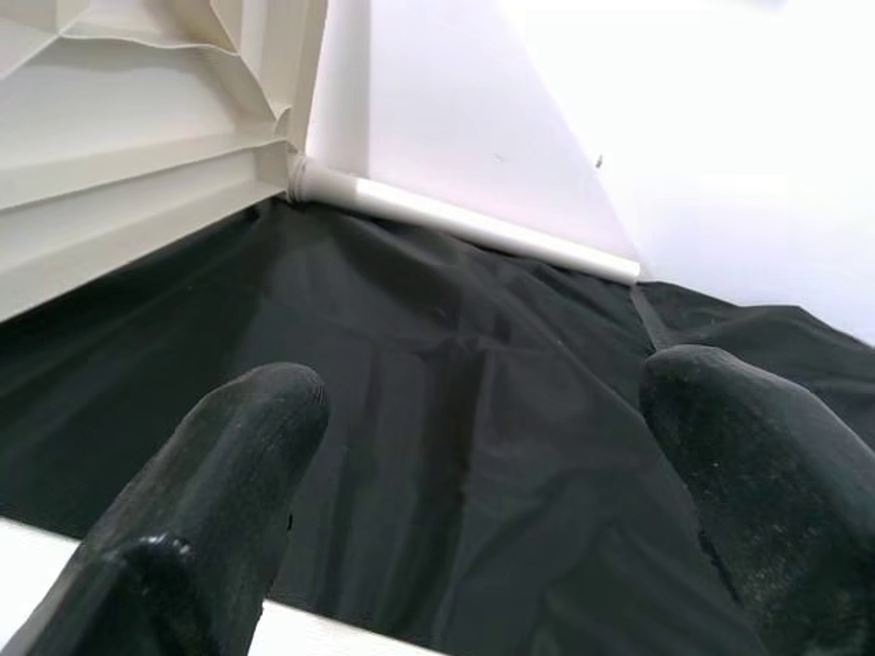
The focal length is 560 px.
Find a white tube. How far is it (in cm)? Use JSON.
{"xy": [315, 183], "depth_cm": 56.6}
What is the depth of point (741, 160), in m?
0.524
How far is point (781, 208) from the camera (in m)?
0.529
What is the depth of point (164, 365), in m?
0.243
